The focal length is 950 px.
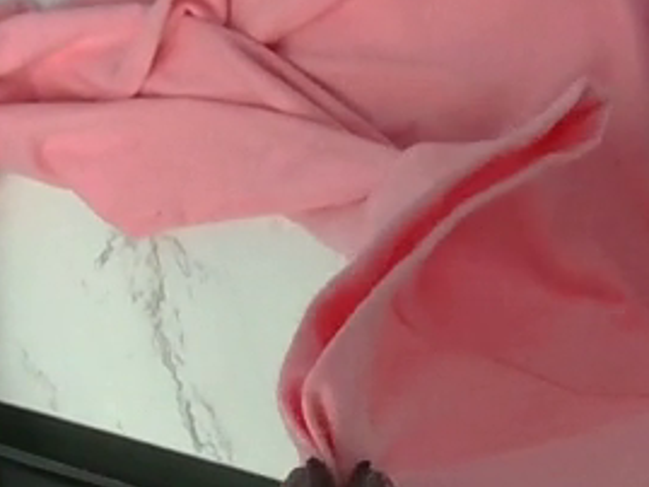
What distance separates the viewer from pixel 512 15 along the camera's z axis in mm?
364

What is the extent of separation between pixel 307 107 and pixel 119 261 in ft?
0.492

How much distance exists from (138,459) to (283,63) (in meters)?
0.232

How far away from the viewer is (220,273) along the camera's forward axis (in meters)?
0.459

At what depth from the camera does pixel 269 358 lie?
17.66 inches

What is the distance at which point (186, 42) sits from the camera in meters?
0.425

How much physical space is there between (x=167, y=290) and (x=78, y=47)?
122 mm

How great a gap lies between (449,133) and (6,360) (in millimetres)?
312

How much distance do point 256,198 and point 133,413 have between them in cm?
15.3

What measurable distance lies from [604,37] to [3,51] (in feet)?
0.916

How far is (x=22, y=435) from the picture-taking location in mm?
556

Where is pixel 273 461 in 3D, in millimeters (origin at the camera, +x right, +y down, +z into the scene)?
(-25, 107, 456)

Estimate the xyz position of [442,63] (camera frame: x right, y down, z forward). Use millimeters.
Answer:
(47, -70, 384)

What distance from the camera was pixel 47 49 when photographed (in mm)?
458

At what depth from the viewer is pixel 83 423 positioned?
0.523m

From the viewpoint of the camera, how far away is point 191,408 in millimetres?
479

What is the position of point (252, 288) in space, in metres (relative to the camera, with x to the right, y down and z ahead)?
(-0.034, 0.022, 0.449)

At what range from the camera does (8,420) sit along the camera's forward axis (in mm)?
561
